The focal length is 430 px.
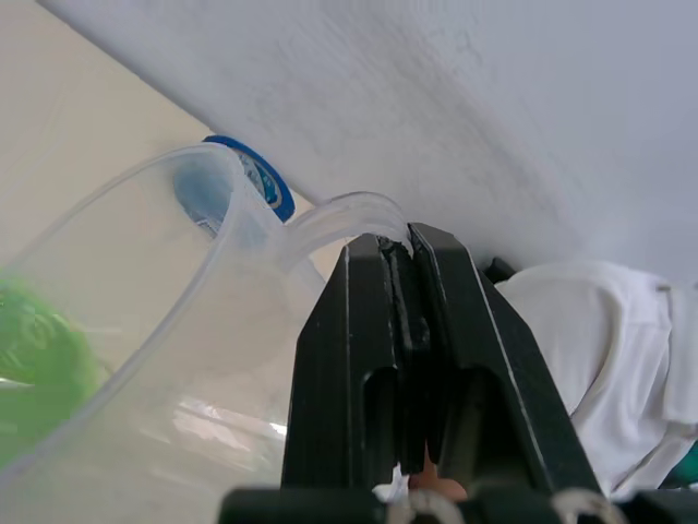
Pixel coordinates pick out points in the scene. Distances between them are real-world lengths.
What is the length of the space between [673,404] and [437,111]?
1.669 ft

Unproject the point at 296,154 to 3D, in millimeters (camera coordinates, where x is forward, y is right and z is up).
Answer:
(569, -72, 139)

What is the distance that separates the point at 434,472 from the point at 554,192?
712mm

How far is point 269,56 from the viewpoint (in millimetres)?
494

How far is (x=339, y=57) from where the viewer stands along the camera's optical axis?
1.653 ft

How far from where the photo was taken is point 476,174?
63.6cm

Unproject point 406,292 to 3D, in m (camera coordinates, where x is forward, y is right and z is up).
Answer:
(0.071, 0.009, -0.006)

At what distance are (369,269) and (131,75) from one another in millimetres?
516

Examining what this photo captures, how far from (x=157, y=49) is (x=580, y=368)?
0.61 m

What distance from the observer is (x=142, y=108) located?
46.1 cm

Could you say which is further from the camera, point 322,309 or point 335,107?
point 335,107

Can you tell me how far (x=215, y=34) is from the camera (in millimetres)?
475

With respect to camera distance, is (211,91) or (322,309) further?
(211,91)

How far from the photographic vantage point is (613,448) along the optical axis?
1.848 feet

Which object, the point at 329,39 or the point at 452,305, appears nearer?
the point at 452,305

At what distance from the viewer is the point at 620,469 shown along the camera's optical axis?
1.963 ft

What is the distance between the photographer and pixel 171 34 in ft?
1.54

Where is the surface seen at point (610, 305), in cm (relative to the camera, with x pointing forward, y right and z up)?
(51.1, 31.3, -5.6)

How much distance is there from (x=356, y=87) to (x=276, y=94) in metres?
0.10

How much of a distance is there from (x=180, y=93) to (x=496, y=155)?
0.43 metres

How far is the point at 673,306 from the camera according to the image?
59.2 cm
